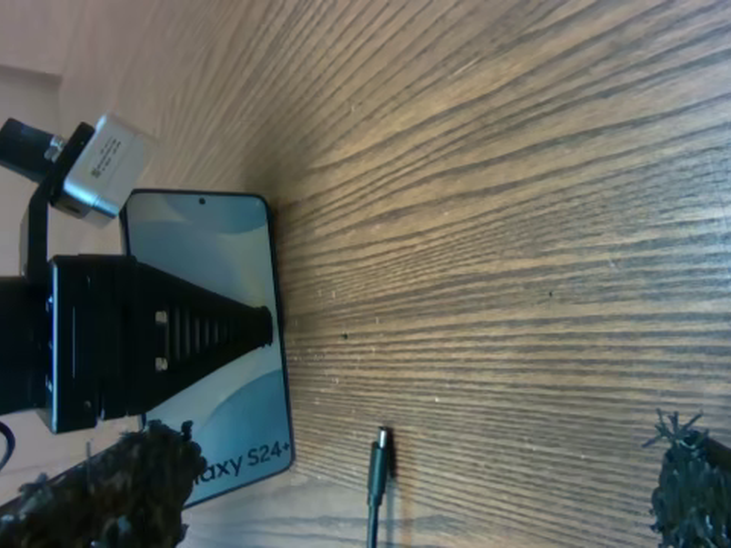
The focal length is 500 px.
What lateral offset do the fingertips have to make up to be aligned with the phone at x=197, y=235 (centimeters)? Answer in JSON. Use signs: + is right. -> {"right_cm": -12.5}
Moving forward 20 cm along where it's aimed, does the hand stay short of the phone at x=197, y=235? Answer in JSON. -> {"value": false}
